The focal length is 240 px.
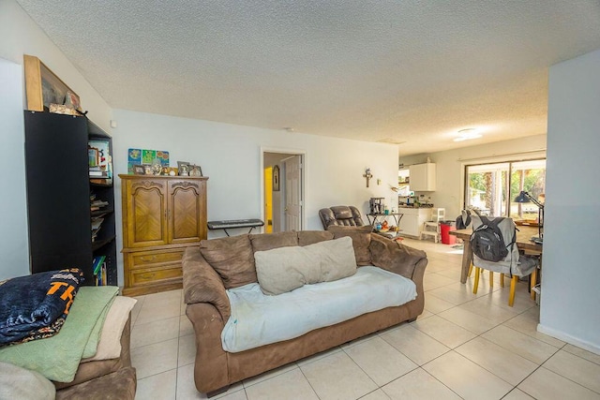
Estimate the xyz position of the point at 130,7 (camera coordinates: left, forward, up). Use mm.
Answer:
(1022, 1424, 1166)

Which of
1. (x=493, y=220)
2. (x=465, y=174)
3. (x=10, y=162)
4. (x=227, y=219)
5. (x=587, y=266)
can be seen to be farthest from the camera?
(x=465, y=174)

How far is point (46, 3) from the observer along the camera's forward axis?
1391mm

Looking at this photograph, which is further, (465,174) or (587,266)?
(465,174)

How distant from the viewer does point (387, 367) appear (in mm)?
1741

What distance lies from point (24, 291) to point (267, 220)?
580 cm

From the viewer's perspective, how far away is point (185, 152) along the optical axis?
11.5 feet

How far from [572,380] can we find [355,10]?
285cm

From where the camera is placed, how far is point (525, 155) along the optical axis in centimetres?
476

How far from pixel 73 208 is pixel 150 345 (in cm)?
129

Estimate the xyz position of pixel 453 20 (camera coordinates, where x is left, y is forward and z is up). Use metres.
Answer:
(-1.00, 1.54, 1.17)

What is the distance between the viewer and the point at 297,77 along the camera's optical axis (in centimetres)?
230

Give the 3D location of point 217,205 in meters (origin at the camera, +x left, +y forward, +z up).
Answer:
(1.32, 3.74, -0.09)

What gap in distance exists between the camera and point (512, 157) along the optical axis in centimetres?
496

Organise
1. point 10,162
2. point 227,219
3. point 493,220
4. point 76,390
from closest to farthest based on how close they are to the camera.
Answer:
point 76,390, point 10,162, point 493,220, point 227,219

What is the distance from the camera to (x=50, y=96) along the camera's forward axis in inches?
66.2

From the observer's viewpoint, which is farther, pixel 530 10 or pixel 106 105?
pixel 106 105

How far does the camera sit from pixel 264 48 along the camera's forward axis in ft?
6.02

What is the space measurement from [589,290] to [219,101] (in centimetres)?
398

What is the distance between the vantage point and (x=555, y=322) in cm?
210

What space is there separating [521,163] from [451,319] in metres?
4.48

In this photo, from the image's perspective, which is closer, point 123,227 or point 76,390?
point 76,390

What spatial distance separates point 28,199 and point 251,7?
182 cm
